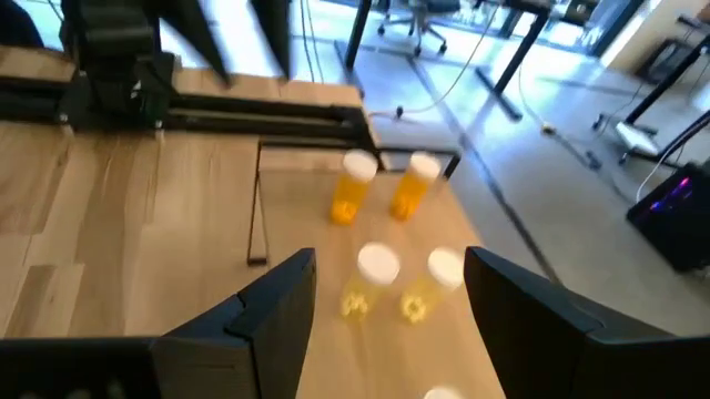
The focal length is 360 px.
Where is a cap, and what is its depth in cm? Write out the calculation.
Location: (378, 261)
Edge pixels: (357, 263), (398, 263)
Span in the image = 398 - 357 = 41 px
Real span: about 2.5 cm
Distance from the camera = focal length * real span / span in the image = 360 * 2.5 / 41 = 22.0 cm
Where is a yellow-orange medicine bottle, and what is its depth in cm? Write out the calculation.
Location: (358, 172)
Edge pixels: (338, 184), (366, 191)
Span in the image = sqrt((366 - 338)^2 + (191 - 184)^2) = 29 px
Real span: about 2.2 cm
Distance from the camera = focal length * real span / span in the image = 360 * 2.2 / 29 = 27.3 cm
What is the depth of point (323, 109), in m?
0.64
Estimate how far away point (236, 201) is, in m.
0.47
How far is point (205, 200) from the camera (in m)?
0.46
